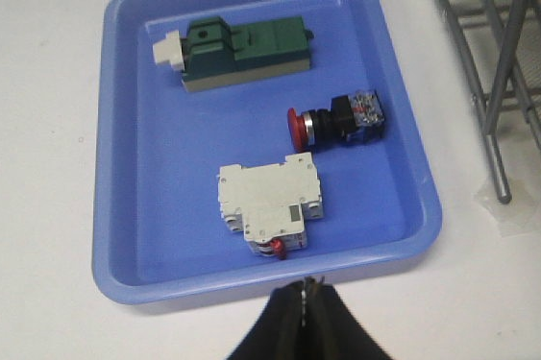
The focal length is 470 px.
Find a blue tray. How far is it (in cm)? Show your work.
Pixel: (165, 245)
Endpoints: (97, 151), (424, 151)
Apparent size = 424 - 97 = 327 px
True size ≈ 26.6 cm
Distance = focal length · true size / apparent size = 470 · 26.6 / 327 = 38.2 cm
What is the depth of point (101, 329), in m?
0.36
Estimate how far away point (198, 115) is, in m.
0.43
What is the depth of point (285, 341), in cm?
9.0
